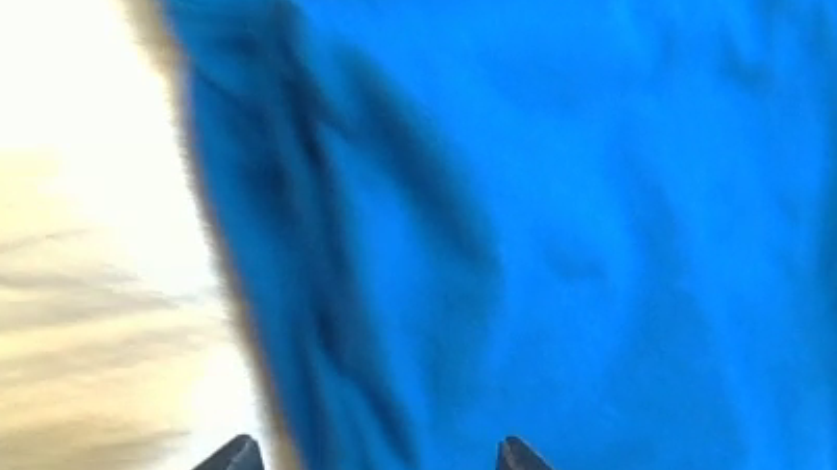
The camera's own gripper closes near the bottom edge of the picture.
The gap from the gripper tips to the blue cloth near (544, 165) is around 3.6 inches.
